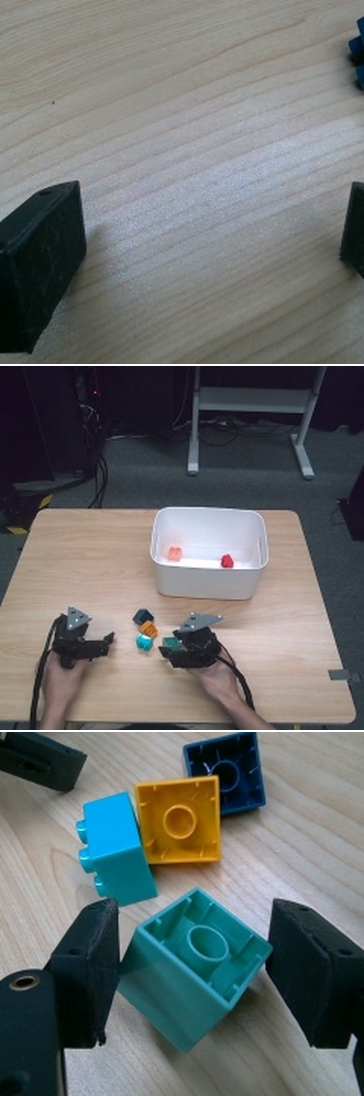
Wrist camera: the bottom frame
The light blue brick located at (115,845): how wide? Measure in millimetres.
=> 23
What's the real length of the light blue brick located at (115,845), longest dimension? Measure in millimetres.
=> 44
